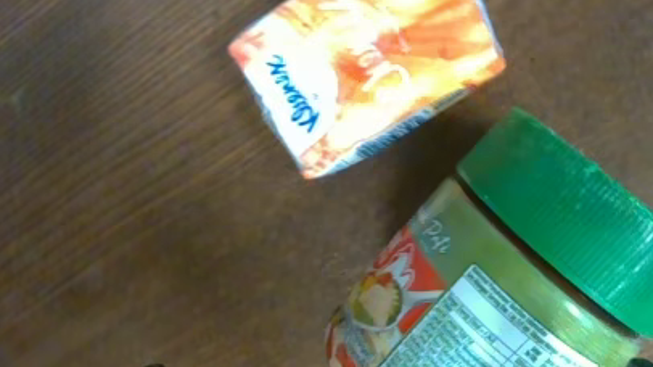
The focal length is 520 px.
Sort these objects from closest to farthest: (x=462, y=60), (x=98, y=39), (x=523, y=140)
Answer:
1. (x=523, y=140)
2. (x=462, y=60)
3. (x=98, y=39)

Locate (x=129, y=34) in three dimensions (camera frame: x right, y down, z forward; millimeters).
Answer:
(-79, -60, 228)

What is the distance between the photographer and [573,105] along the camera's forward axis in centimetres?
16.2

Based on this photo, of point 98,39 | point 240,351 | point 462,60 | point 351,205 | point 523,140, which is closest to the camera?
point 523,140

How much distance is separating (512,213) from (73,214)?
199mm

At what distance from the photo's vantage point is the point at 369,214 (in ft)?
0.625

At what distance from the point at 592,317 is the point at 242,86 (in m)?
0.152

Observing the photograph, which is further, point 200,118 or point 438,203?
point 200,118

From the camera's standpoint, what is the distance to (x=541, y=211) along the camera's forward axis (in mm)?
107

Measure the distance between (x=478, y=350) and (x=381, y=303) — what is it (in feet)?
0.089

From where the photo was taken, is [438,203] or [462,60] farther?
[462,60]

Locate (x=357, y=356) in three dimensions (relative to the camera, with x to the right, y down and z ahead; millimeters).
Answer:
(8, 43, 128)

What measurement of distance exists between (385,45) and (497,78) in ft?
0.136

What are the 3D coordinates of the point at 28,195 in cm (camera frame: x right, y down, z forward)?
(-13.1, 0.6, 25.2)

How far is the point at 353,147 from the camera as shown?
169 mm

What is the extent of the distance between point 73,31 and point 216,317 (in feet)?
0.443

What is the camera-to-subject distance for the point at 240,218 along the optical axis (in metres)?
0.211

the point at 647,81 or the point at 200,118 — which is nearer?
the point at 647,81

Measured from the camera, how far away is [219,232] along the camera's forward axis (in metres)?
0.215

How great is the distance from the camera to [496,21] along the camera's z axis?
0.171 metres

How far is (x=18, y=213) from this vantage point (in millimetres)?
255

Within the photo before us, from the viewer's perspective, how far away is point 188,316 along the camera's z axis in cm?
22.2

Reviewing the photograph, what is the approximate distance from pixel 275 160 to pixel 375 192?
1.63 inches
